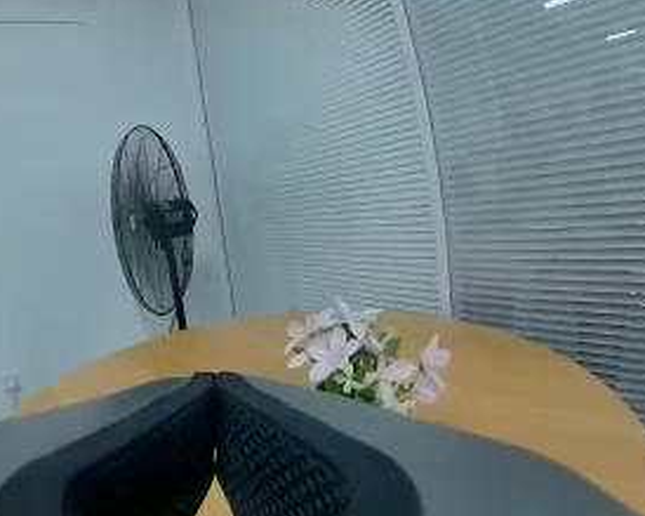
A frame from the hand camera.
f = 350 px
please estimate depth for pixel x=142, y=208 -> roughly 1.275m
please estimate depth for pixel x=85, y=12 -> roughly 1.252m
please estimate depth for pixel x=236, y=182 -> roughly 1.499m
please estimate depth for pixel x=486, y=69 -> roughly 0.743m
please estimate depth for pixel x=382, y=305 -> roughly 1.110m
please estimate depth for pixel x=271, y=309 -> roughly 1.522m
